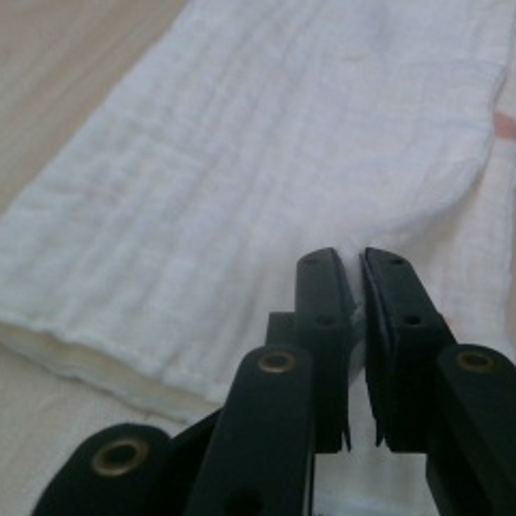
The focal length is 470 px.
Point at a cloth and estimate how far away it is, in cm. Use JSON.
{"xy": [287, 136], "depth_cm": 16.2}
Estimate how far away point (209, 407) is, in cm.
9.8
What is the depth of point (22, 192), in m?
0.13
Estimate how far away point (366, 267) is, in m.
0.10
